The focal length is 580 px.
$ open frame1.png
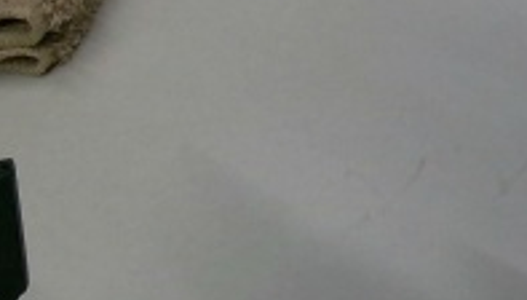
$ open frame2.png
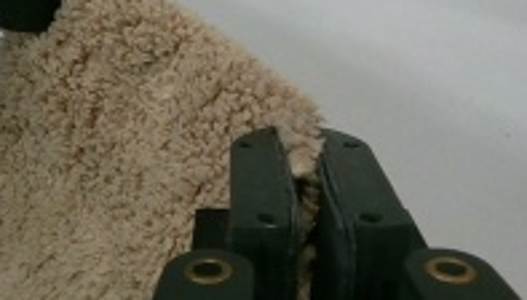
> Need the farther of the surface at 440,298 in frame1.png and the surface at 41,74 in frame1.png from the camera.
I'd go with the surface at 41,74 in frame1.png.
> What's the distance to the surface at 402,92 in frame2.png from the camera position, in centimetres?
I'd say 18.3 cm.
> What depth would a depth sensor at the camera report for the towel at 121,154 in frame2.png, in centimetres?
The towel at 121,154 in frame2.png sits about 13.7 cm away.
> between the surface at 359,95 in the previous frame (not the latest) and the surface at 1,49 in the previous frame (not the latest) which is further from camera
The more distant is the surface at 1,49 in the previous frame (not the latest).
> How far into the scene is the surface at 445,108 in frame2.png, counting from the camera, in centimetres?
The surface at 445,108 in frame2.png sits about 17.4 cm away.
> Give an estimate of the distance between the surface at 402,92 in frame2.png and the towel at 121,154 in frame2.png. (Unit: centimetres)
9.1 cm or so.
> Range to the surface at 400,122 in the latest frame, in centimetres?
Its depth is about 17.7 cm.
